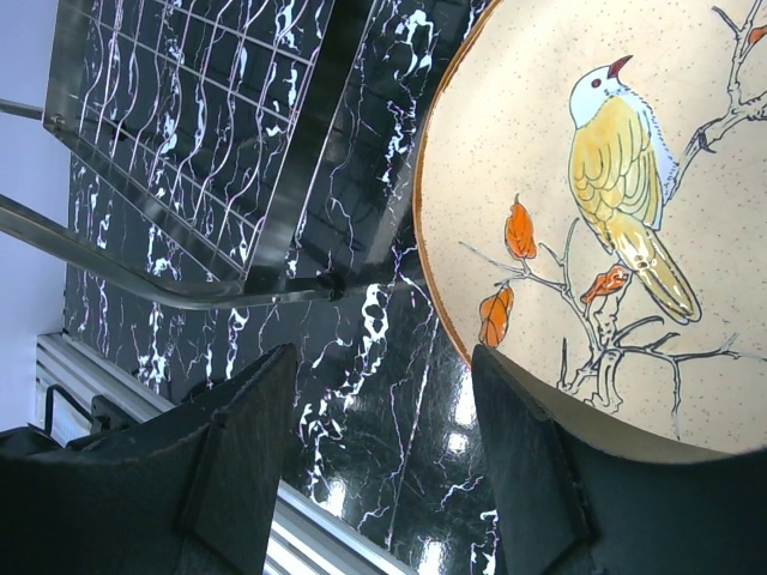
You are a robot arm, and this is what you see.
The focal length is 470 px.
1. what's the x/y/z offset of the bird drawing from the fingertips in metres? camera axes: x right, y forward, z up
(0.092, 0.028, 0.067)
